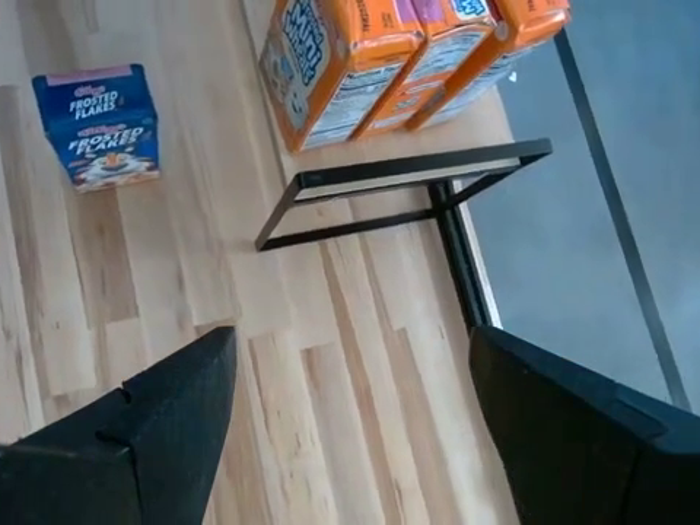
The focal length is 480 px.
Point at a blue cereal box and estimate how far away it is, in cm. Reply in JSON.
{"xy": [95, 102], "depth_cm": 31.8}
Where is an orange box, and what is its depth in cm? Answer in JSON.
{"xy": [341, 43], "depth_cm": 22.4}
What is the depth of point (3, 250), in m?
0.398
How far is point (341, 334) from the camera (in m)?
0.469
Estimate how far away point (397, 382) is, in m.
0.476
